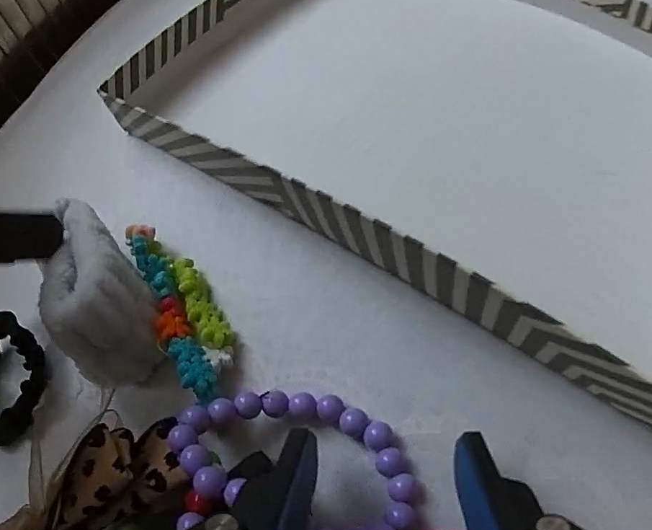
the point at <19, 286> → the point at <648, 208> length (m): 0.321
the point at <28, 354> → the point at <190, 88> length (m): 0.174
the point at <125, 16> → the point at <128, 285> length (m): 0.337
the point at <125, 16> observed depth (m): 0.343
